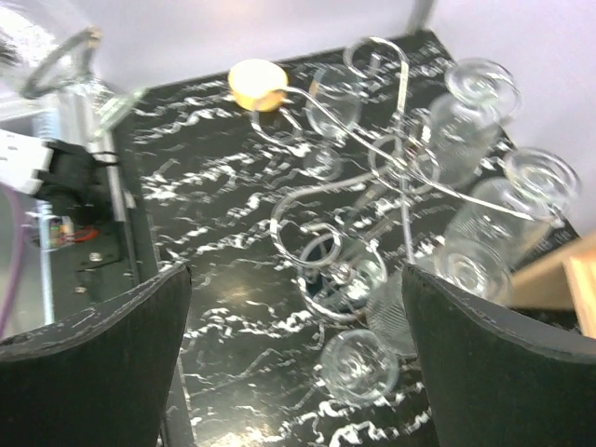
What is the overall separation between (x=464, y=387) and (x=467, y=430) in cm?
1.0

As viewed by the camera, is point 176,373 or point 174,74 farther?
point 174,74

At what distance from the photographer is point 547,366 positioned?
0.062m

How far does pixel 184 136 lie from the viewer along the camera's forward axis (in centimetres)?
69.1

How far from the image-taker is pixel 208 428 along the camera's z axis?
489mm

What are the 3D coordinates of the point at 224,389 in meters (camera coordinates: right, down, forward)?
(-0.108, 0.228, 0.511)

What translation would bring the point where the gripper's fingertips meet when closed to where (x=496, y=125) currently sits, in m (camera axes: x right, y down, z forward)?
(0.176, -0.111, 0.174)

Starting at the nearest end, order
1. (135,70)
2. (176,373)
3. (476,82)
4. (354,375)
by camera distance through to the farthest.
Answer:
(476,82) < (354,375) < (176,373) < (135,70)

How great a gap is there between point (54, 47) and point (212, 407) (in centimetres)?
45.8

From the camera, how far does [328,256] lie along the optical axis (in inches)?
23.32

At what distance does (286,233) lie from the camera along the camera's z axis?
2.021ft

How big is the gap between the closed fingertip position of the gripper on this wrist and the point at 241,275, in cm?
44.6

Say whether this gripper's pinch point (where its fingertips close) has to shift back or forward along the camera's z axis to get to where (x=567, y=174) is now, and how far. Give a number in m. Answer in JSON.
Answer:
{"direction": "forward", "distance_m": 0.126}

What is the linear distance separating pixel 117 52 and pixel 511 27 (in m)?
0.738

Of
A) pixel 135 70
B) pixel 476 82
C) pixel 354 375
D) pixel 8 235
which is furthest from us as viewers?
pixel 135 70

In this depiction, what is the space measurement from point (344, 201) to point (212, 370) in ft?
1.135

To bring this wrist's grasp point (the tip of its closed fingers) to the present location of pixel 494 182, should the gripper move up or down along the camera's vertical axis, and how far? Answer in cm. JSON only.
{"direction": "up", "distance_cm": 5.7}

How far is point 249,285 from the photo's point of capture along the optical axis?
57.5 cm

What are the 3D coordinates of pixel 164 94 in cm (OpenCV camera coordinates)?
(-27.7, -26.9, 73.2)

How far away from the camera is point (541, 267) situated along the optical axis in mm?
430

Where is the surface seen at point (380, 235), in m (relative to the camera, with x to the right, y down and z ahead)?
(0.134, 0.013, 0.622)

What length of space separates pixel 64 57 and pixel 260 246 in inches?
16.49

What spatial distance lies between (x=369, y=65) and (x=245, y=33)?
0.896 feet

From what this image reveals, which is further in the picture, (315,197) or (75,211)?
(315,197)

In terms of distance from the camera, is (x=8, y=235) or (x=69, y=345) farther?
(x=8, y=235)

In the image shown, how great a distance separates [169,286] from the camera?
4.87 inches

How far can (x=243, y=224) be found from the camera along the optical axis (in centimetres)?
61.9
